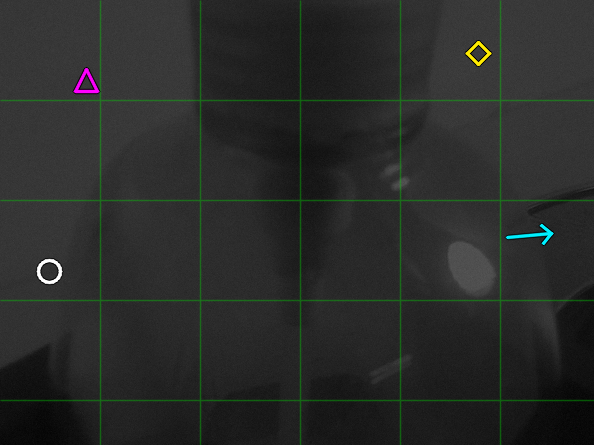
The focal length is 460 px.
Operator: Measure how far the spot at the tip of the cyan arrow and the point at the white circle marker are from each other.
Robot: around 0.441 m
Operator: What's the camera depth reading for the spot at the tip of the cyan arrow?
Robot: around 0.247 m
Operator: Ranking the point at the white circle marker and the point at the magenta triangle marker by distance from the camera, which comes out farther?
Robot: the point at the white circle marker
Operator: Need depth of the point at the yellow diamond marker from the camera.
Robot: around 0.415 m
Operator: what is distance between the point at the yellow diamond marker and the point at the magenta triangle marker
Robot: around 0.336 m
